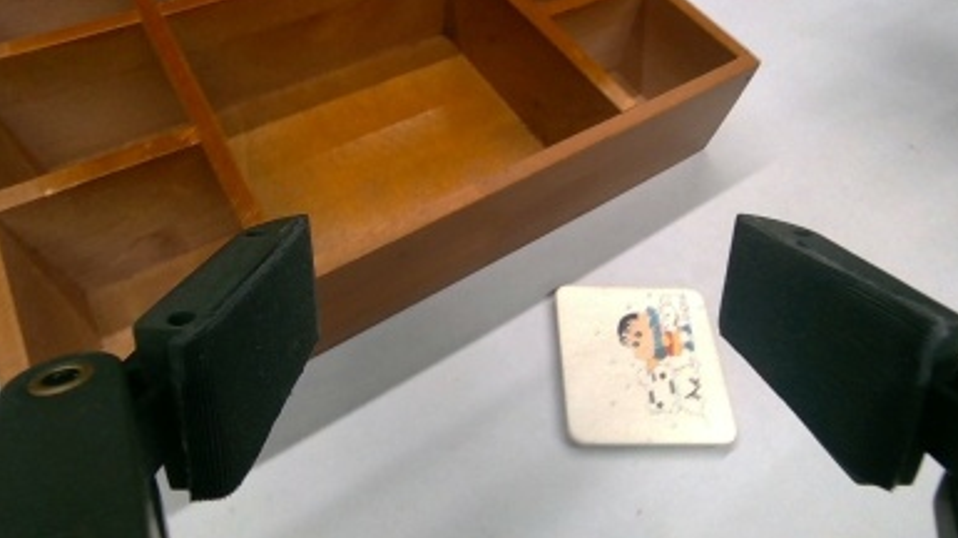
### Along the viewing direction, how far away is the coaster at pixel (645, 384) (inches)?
7.2

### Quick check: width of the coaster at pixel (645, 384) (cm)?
5.6

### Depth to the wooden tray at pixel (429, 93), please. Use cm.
25.2

